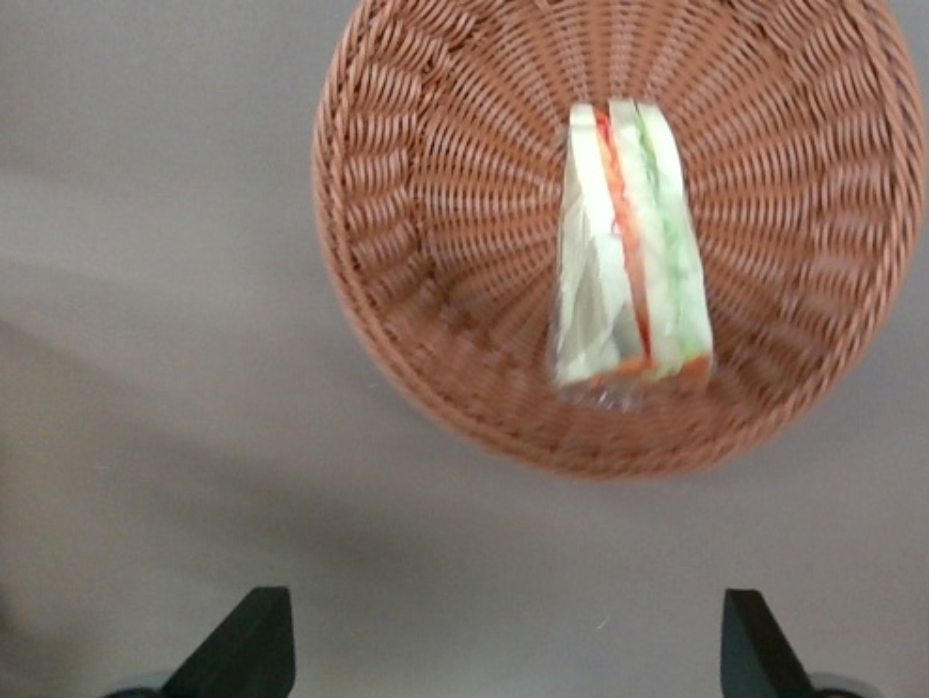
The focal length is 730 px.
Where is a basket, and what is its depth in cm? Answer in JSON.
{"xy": [392, 281], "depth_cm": 39.1}
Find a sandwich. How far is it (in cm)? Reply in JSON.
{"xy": [629, 253], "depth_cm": 31.2}
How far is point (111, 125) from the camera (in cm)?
41.4
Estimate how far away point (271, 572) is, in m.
0.50
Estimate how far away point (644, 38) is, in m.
0.37
